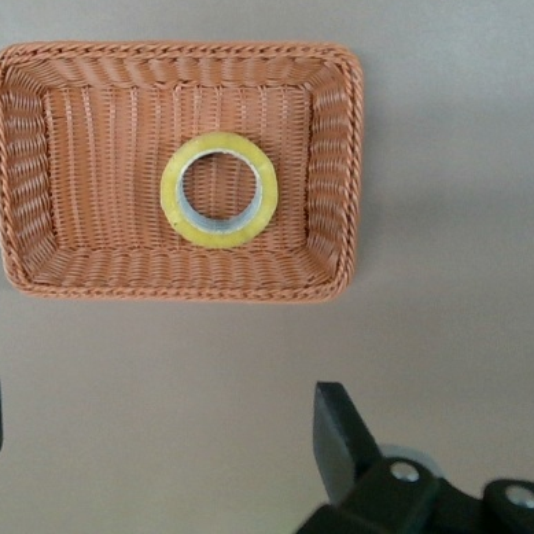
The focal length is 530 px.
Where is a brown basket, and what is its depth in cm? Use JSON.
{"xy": [88, 118], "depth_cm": 54.7}
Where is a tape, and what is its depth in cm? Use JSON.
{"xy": [210, 232], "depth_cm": 51.6}
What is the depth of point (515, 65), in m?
0.530
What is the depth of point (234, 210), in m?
0.561
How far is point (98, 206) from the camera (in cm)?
56.7
